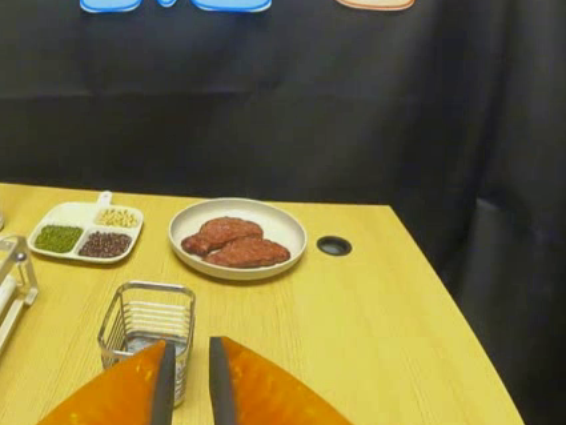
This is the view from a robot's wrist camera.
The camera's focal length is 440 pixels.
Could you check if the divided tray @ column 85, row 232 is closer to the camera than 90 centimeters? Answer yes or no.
yes
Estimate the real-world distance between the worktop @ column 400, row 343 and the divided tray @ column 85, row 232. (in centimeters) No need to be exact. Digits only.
46
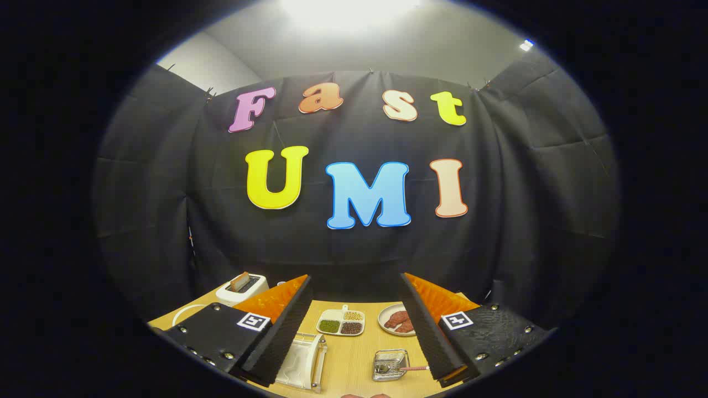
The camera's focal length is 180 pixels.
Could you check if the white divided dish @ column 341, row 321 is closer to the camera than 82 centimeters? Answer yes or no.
yes
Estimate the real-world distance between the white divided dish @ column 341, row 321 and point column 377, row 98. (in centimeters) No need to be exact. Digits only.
112
